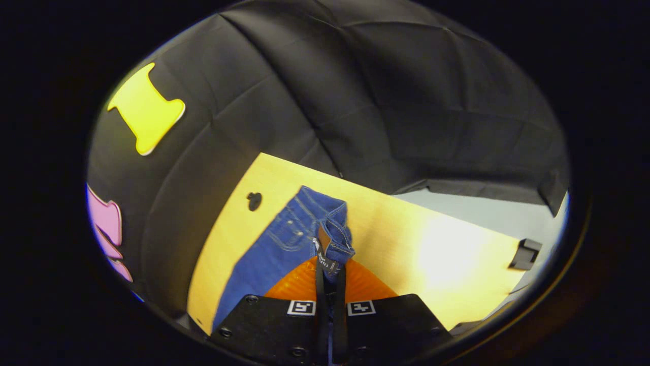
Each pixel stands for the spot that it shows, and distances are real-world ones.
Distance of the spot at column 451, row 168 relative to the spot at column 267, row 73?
89.3cm
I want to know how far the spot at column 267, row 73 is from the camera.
38.6cm
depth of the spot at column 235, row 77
31.3cm
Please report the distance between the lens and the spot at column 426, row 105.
39.1cm
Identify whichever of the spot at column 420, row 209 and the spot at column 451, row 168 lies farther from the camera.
the spot at column 451, row 168
